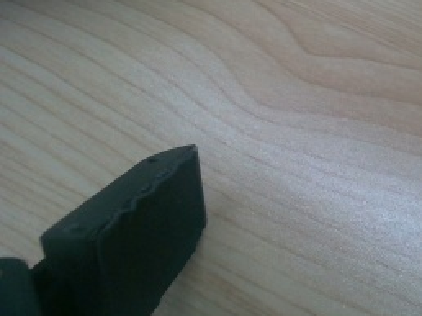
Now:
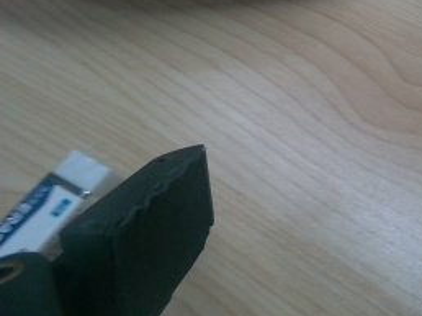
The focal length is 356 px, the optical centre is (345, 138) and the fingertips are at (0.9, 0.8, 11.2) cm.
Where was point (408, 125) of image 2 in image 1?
[308, 103]
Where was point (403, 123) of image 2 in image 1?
[302, 102]
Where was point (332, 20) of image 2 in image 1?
out of view
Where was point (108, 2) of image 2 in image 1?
out of view
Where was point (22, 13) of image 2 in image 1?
out of view
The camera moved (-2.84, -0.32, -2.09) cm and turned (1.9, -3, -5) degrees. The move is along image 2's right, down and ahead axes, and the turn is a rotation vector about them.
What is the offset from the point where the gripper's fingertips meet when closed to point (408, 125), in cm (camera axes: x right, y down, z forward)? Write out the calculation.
Match in image 1: (308, 103)
Lens distortion: small
With the camera's turn undone = (308, 103) rotated by (-1.9, 3, 5) degrees = (329, 113)
Parallax in x = 329 - 408 = -79 px
Pixels from centre = 329 - 345 = -16 px
Depth = (focal length × move right - pixels from centre × move ahead) / parallax = (356 × (-2.84) - (-16) × (-2.09)) / (-79) = (-1011.04 - 33.44) / (-79) = -1044.48 / (-79) = 13.2 cm
Right of the camera = (x - centre x) × depth / focal length = (408 - 345) × 13.2 / 356 = 2.3 cm
Down from the camera = (y - centre y) × depth / focal length = (125 - 138) × 13.2 / 356 = -0.5 cm
From the fingertips = (right, down, depth) - fingertips = (2.3, -0.5, 13.2) - (0.9, 0.8, 11.2) = (1.4, -1.3, 2.0) cm
If I closed now, would that point be between the fingertips? no
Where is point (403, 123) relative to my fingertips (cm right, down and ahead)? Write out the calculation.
Match in image 1: (302, 102)
Lens distortion: small
With the camera's turn undone = (302, 102) rotated by (-1.9, 3, 5) degrees = (324, 111)
Parallax in x = 324 - 403 = -79 px
Pixels from centre = 324 - 345 = -21 px
Depth = (focal length × move right - pixels from centre × move ahead) / parallax = (356 × (-2.84) - (-21) × (-2.09)) / (-79) = (-1011.04 - 43.89) / (-79) = -1054.93 / (-79) = 13.4 cm
Right of the camera = (x - centre x) × depth / focal length = (403 - 345) × 13.4 / 356 = 2.2 cm
Down from the camera = (y - centre y) × depth / focal length = (123 - 138) × 13.4 / 356 = -0.6 cm
From the fingertips = (right, down, depth) - fingertips = (2.2, -0.6, 13.4) - (0.9, 0.8, 11.2) = (1.3, -1.4, 2.2) cm
If I closed now, would that point be between the fingertips? no
